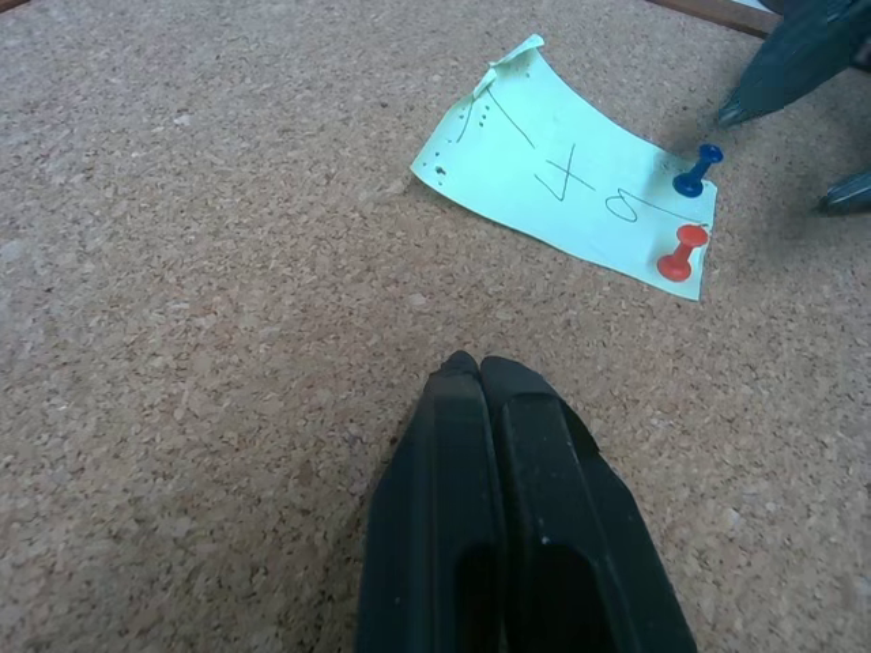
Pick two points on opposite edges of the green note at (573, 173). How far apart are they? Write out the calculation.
Real span ≈ 7.4 cm
Edge pixels: (464, 97), (704, 265)
Span in the image = sqrt((704 - 464)^2 + (265 - 97)^2) = 293 px
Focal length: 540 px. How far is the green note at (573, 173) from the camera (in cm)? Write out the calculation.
Depth = focal length * real span / span in the image = 540 * 7.4 / 293 = 13.6 cm
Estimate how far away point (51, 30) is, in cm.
16.0
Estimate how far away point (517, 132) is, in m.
0.147
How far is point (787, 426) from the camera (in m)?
0.109
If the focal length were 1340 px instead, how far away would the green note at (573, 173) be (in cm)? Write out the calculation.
Depth = focal length * real span / span in the image = 1340 * 7.4 / 293 = 33.8 cm
